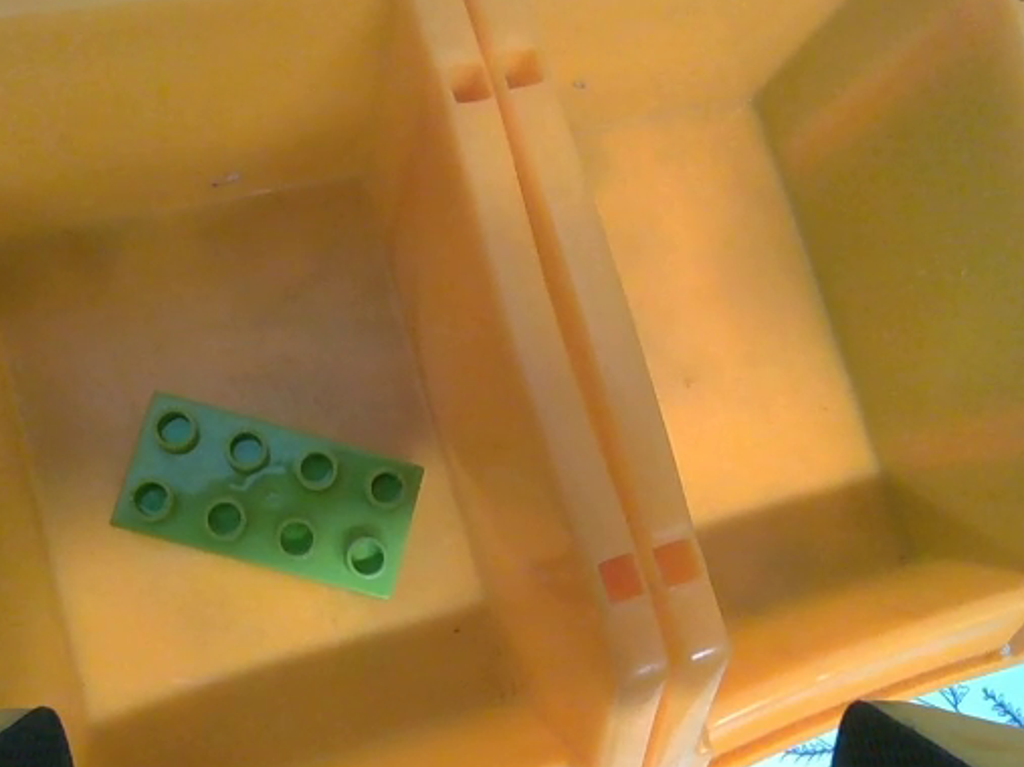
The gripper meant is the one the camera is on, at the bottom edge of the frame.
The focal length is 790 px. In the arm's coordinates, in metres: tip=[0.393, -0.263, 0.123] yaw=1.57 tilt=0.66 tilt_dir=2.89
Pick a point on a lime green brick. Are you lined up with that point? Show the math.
Lime green brick: pixel (223, 483)
Going straight down, the gripper lands at: (370, 670)
Offset right in the image: about -0.035 m
Offset up in the image: about 0.043 m
Image right, in the arm's axes = (cos(yaw), sin(yaw)) = (cos(1.57), sin(1.57)) = (0.001, 1.000)
Image up, in the arm's axes = (-sin(yaw), cos(yaw)) = (-1.000, 0.001)
Move = offset right * image right + offset up * image up = -0.035 * (0.001, 1.000) + 0.043 * (-1.000, 0.001) = (-0.043, -0.035) m
Target = tip + move = (0.393, -0.263) + (-0.043, -0.035) = (0.350, -0.298) m
Length of the move = sqrt((-0.043)^2 + (-0.035)^2) = 0.055 m
Lined up (within 0.02 m)? 0.055 >= 0.02, so no
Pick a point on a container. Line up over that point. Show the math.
Container: pixel (798, 172)
Going straight down, the gripper lands at: (370, 670)
Offset right in the image: about 0.124 m
Offset up in the image: about 0.138 m
Image right, in the arm's axes = (cos(yaw), sin(yaw)) = (cos(1.57), sin(1.57)) = (0.001, 1.000)
Image up, in the arm's axes = (-sin(yaw), cos(yaw)) = (-1.000, 0.001)
Move = offset right * image right + offset up * image up = 0.124 * (0.001, 1.000) + 0.138 * (-1.000, 0.001) = (-0.138, 0.124) m
Target = tip + move = (0.393, -0.263) + (-0.138, 0.124) = (0.255, -0.139) m
Length of the move = sqrt((-0.138)^2 + 0.124^2) = 0.186 m
Already lined up (within 0.02 m)? 0.186 >= 0.02, so no
